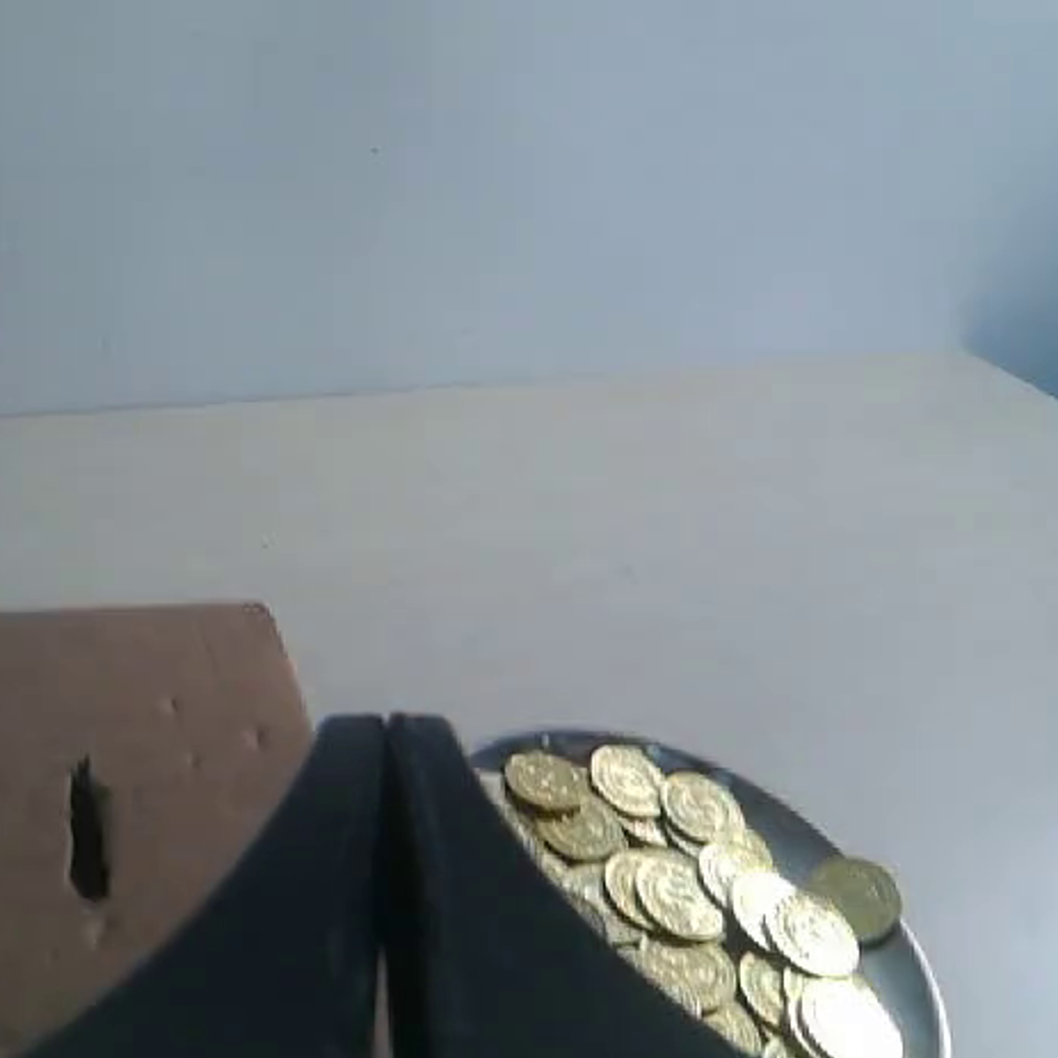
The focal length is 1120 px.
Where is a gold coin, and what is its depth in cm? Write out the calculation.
Position in the image: (858, 885)
Endpoints: (842, 911), (884, 869)
Span in pixels = √((884 − 842)² + (911 − 869)²) = 59 px
Actual span ≈ 2.4 cm
Depth = focal length × actual span ÷ span in pixels = 1120 × 2.4 ÷ 59 = 45.6 cm
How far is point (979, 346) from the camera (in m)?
1.08
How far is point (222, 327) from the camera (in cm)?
69.0
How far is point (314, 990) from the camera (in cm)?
6.8
